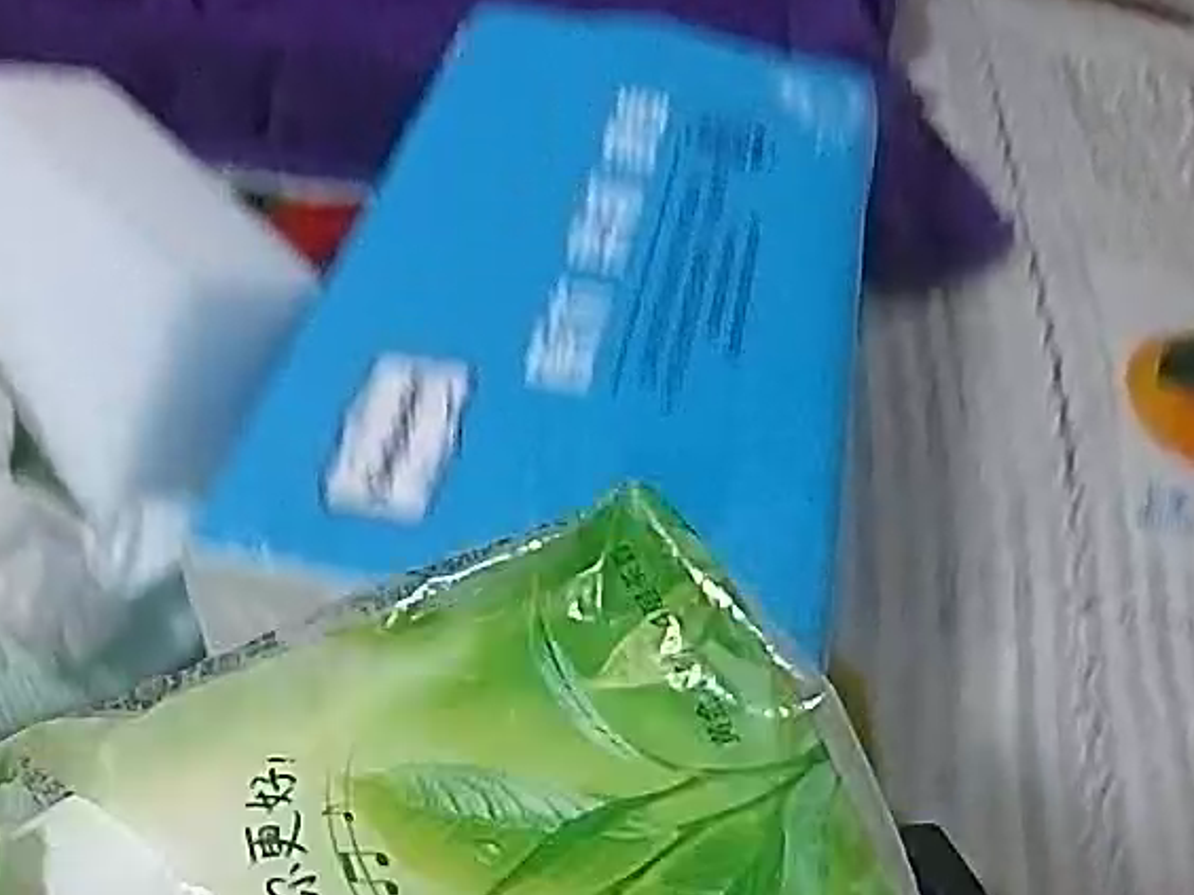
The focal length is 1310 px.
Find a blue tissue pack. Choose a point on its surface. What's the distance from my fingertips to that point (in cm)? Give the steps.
Where the fingertips would meet: pixel (428, 848), depth ~ 12.9 cm
Blue tissue pack: pixel (595, 278), depth ~ 19.8 cm
Forward = object depth - fingertip depth = 19.8 - 12.9 = 6.9 cm
Right of the fingertips ~ 2.6 cm
Down from the fingertips ~ -6.9 cm
Total distance = sqrt(forward**2 + right**2 + down**2) = sqrt(6.9**2 + 2.6**2 + (-6.9)**2) = 10.1 cm
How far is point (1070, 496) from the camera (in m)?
0.243
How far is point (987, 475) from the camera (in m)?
0.247
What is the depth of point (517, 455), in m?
0.176
